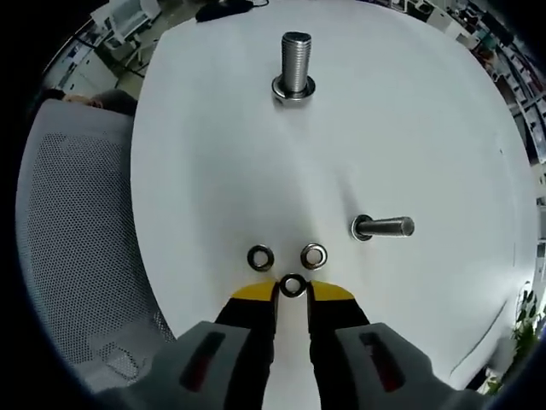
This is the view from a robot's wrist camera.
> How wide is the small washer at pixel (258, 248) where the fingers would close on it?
19 mm
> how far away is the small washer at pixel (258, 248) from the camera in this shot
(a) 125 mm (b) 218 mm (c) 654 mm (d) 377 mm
a
